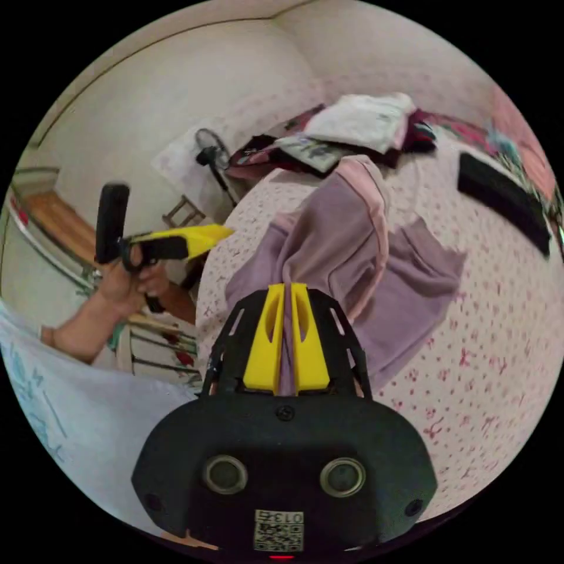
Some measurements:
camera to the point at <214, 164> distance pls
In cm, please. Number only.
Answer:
101.4
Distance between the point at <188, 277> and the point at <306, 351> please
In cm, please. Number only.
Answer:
204.7
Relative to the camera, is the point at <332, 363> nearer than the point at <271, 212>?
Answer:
Yes
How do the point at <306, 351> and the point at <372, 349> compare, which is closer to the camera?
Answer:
point at <306, 351>
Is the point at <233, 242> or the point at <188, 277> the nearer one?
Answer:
point at <233, 242>
